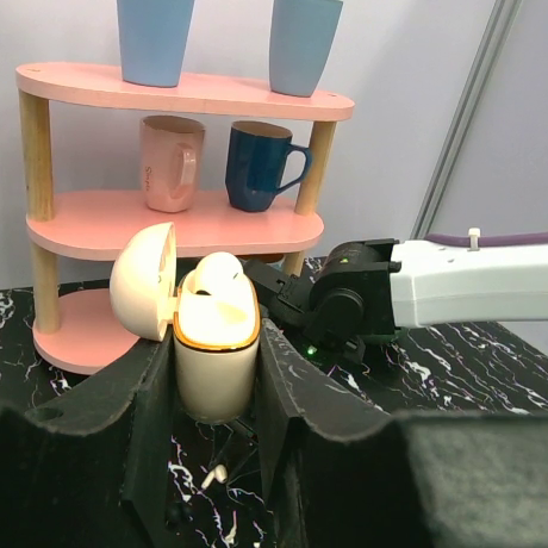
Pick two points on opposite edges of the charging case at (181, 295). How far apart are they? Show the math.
True span ≈ 5.0 cm
Edge pixels: (136, 234), (252, 389)
Apparent span = √((252 − 136)² + (389 − 234)²) = 194 px
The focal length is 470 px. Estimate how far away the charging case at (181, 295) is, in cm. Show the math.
Depth = focal length × true span / apparent span = 470 × 5.0 / 194 = 12.1 cm
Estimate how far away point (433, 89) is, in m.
0.90
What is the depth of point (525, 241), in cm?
33.7
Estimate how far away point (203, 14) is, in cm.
66.0
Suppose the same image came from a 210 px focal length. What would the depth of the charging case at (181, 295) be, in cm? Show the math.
Depth = focal length × true span / apparent span = 210 × 5.0 / 194 = 5.4 cm
